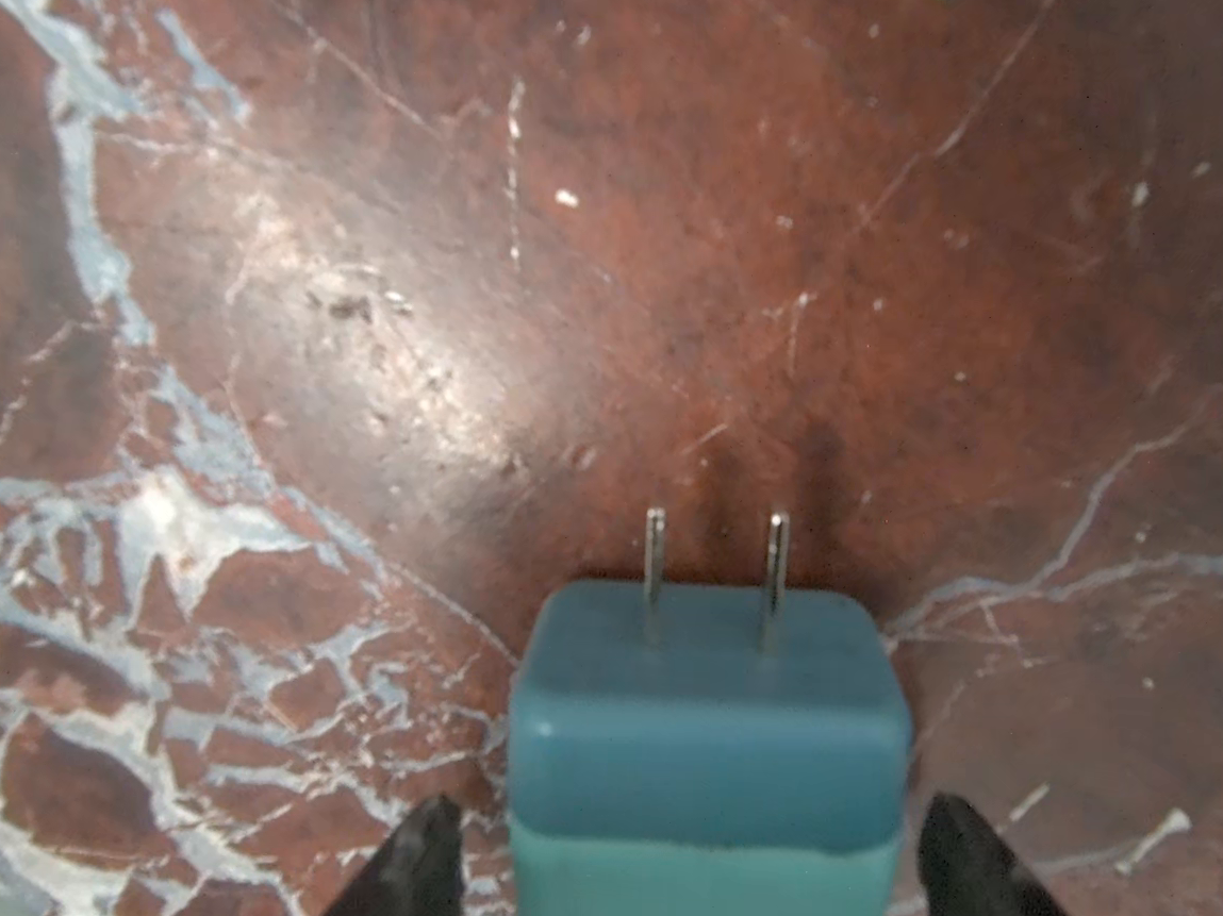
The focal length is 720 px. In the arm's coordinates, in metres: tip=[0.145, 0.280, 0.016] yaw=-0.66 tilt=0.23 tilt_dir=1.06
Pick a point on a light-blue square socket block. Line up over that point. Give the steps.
Light-blue square socket block: at (706, 756)
Where the gripper would land: (674, 830)
Offset right in the picture ~ 0.003 m
Offset up in the picture ~ 0.022 m
Picture right, in the arm's axes = (cos(yaw), sin(yaw)) = (cos(-0.66), sin(-0.66)) = (0.790, -0.613)
Picture up, in the arm's axes = (-sin(yaw), cos(yaw)) = (0.613, 0.790)
Move = offset right * picture right + offset up * picture up = 0.003 * (0.790, -0.613) + 0.022 * (0.613, 0.790) = (0.016, 0.016) m
Target = tip + move = (0.145, 0.280) + (0.016, 0.016) = (0.161, 0.296) m
Distance to move = sqrt(0.016**2 + 0.016**2) = 0.023 m
Lined up before the move (within 0.02 m)? 0.023 >= 0.02, so no
